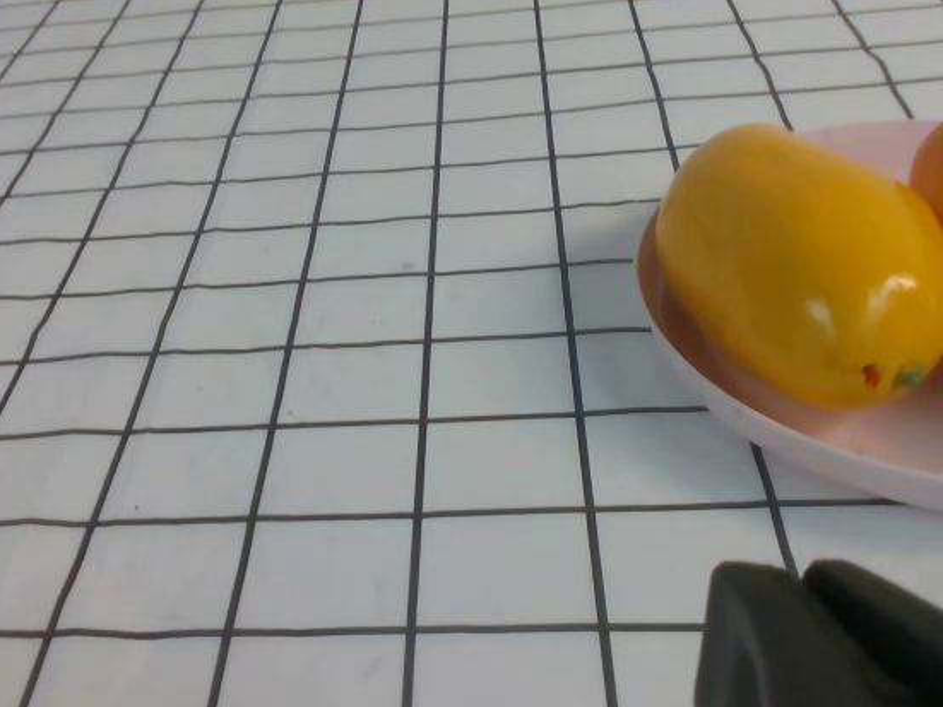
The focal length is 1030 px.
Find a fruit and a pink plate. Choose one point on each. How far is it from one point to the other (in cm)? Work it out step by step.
Fruit: at (800, 257), depth: about 27.3 cm
Pink plate: at (871, 466), depth: about 25.8 cm
Difference in the image plane: about 5.5 cm
Depth difference = 27.3 - 25.8 = 1.5 cm
Distance = sqrt(difference in the image plane^2 + depth difference^2) = sqrt(5.5^2 + 1.5^2) = 5.7 cm
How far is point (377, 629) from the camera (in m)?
0.268
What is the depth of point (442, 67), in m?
0.519
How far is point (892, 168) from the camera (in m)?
0.379
